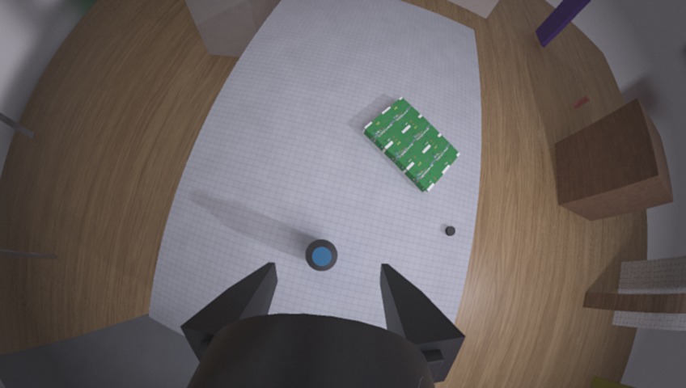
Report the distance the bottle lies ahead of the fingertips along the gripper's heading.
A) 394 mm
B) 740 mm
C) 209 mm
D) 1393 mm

C

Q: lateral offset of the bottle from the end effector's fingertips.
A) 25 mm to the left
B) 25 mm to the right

A

